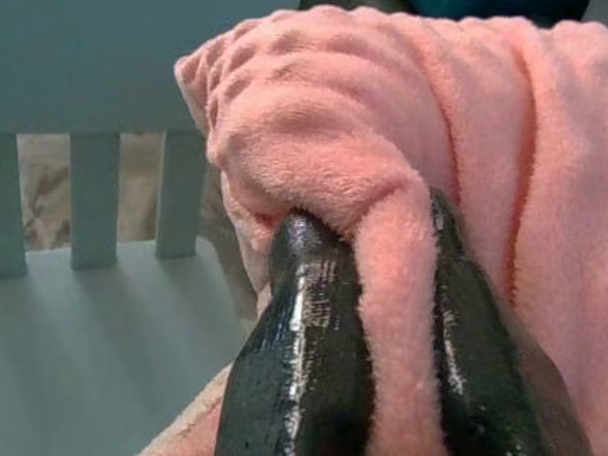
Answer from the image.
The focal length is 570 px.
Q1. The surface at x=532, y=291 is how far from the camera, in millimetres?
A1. 91 millimetres

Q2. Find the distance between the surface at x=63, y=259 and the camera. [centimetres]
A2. 61.1 centimetres

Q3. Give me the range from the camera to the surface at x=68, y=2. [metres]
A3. 0.451 metres

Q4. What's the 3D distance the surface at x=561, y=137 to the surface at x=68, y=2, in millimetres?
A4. 452 millimetres

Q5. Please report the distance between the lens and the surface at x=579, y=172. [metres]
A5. 0.102 metres

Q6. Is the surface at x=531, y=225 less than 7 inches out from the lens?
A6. yep

